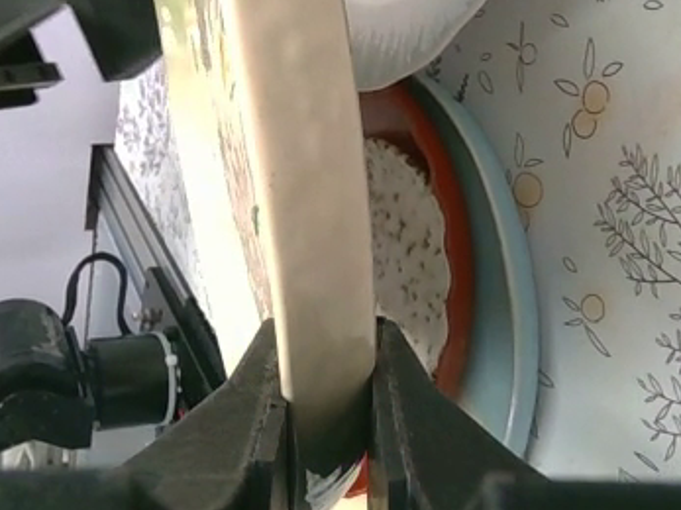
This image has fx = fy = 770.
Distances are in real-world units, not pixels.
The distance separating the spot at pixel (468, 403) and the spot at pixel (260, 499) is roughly 183 mm.
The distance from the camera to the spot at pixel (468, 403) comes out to 246 mm.
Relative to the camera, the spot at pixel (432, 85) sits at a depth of 257 mm.
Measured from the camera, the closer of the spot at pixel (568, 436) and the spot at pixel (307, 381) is the spot at pixel (307, 381).
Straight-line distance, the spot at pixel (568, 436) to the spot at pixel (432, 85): 119 mm.
